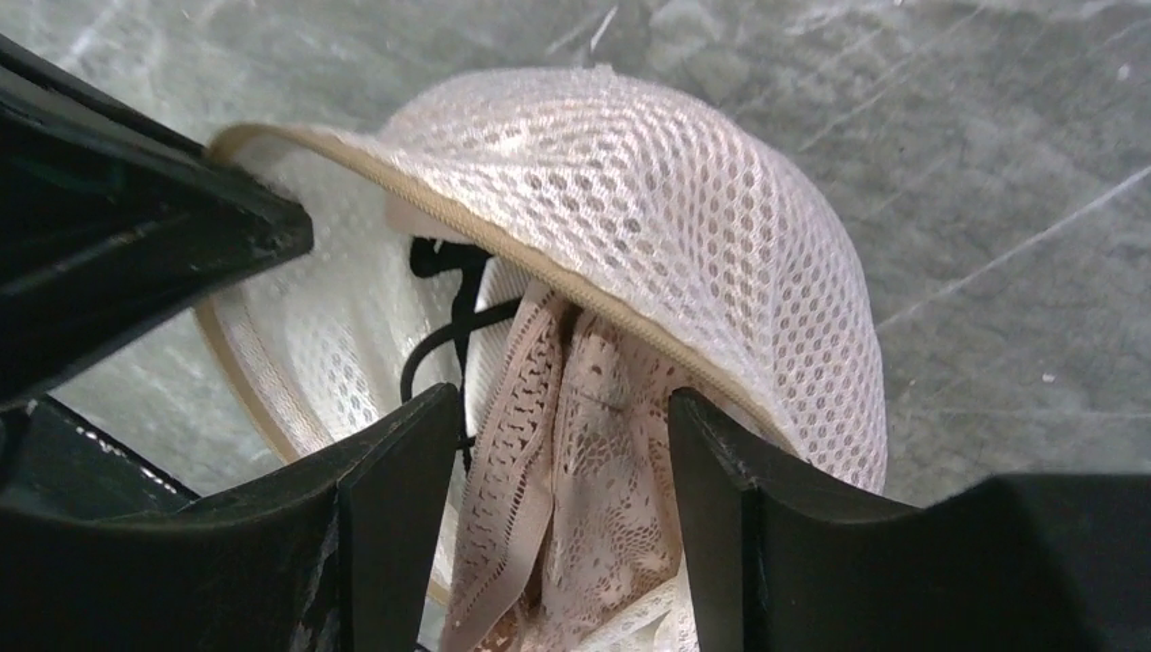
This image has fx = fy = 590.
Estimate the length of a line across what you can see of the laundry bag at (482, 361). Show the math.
True size ≈ 18.7 cm
Opposite edges: (221, 365), (880, 355)
Apparent size = √((880 − 221)² + (365 − 355)²) = 659 px
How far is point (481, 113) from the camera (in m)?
0.132
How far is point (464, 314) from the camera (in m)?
0.165
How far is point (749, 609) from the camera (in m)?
0.075
